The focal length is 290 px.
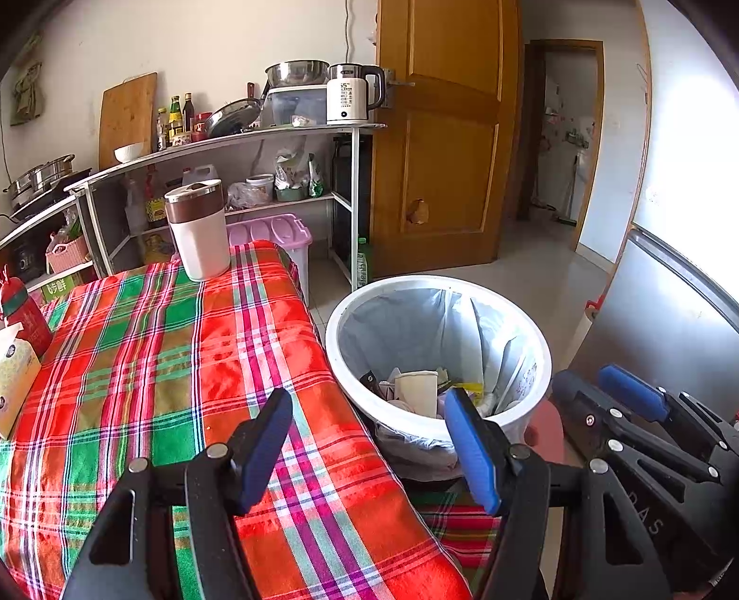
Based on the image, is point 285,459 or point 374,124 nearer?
point 285,459

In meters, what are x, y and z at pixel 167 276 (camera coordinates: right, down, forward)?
(-0.324, -0.042, 0.386)

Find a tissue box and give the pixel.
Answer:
(12, 379)

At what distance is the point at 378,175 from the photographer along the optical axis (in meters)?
1.15

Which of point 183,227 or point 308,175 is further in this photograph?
point 308,175

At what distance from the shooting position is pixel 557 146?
2418mm

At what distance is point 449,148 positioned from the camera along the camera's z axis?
117.1 cm

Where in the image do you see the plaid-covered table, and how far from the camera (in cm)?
(148, 352), 24.8 cm

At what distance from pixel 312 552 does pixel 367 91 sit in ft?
3.71

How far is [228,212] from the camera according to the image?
1.10m

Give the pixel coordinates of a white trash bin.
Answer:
[352,366]

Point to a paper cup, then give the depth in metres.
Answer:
(417, 391), 0.299 metres

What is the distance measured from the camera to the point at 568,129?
2344 mm

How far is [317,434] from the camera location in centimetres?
19.6

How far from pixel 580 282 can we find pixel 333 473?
2.02 metres

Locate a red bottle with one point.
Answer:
(22,314)

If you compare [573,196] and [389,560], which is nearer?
[389,560]

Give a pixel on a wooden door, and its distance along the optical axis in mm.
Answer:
(441, 134), 1120 mm

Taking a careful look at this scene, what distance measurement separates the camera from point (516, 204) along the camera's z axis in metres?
2.48

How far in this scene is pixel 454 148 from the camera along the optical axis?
117.7cm

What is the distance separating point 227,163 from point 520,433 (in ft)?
4.67

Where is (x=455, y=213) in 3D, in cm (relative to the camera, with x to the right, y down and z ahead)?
(42.8, -43.6, 137.1)

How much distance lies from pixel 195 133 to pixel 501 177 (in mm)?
1473
